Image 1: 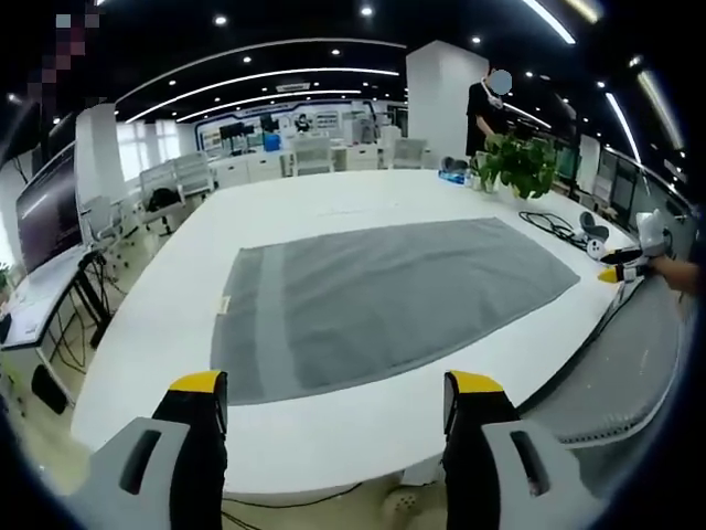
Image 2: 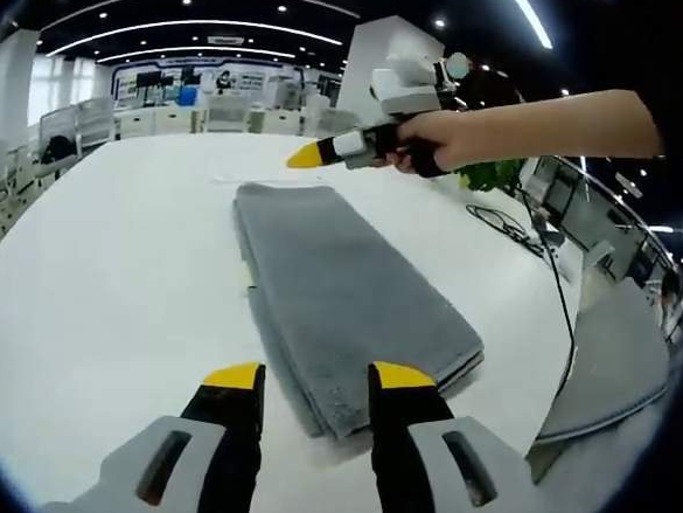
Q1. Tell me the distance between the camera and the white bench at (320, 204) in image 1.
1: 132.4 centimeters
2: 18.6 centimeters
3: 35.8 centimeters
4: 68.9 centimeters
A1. 4

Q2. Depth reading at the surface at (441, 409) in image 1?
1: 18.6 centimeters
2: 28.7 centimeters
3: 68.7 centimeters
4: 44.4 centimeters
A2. 1

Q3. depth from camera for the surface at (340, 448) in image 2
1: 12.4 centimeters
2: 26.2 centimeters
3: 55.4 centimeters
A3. 1

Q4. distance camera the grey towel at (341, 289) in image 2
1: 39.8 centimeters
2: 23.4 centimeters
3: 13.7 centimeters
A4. 2

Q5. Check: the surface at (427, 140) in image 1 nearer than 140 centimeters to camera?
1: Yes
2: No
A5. 2

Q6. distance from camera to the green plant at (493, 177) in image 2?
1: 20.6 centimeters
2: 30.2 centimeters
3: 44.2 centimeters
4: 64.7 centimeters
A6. 4

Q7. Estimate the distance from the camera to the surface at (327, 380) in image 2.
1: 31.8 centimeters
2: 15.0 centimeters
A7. 2

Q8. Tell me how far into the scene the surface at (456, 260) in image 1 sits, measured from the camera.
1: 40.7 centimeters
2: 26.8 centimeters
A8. 1

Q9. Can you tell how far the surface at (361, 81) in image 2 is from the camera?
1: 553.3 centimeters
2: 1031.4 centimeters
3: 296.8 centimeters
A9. 3

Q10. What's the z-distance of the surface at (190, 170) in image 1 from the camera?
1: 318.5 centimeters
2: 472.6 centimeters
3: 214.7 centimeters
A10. 3

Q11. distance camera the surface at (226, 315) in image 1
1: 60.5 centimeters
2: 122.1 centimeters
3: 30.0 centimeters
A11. 3

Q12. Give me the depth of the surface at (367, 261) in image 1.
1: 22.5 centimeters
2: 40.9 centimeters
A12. 2

